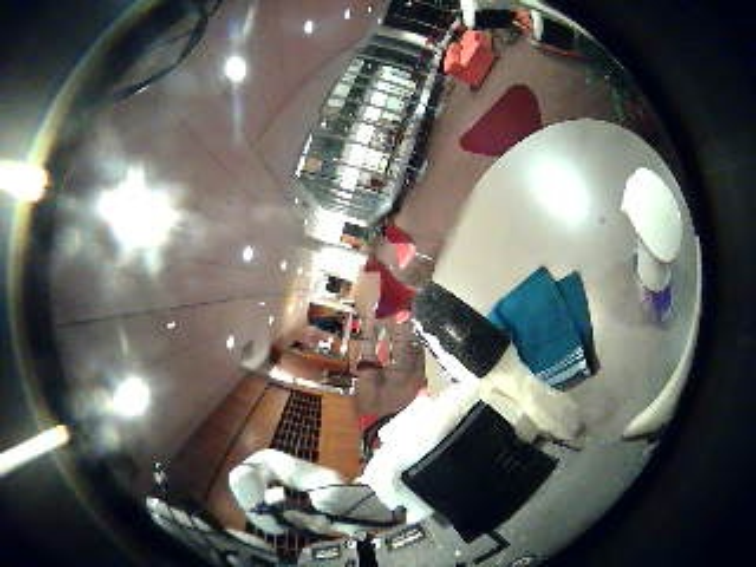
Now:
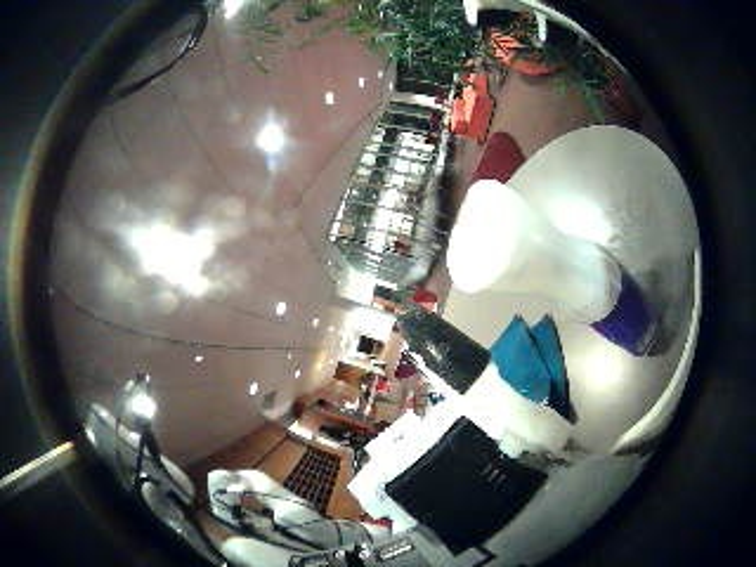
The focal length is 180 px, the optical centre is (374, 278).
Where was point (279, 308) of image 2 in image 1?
[248, 254]
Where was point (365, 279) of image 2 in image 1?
[333, 218]
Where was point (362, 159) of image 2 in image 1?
[335, 90]
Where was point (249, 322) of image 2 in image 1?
[216, 273]
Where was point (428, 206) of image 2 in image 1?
[406, 147]
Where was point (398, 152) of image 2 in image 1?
[376, 85]
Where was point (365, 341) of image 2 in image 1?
[333, 281]
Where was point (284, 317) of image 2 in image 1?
[254, 264]
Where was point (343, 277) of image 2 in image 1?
[310, 216]
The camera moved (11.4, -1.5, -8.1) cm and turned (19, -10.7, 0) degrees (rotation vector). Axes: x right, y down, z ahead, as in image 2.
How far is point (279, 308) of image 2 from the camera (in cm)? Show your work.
In image 1: (248, 254)
Lens distortion: too large to triangulate
Depth ≈ 336.4 cm
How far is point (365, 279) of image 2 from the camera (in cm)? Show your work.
In image 1: (333, 218)
Lens distortion: small
Without the rotation = (333, 218) rotated by (-19, 10.7, 0) degrees = (369, 281)
Shift in x = 369 - 365 = 4 px, too small to triangulate
Depth ≈ 574.7 cm
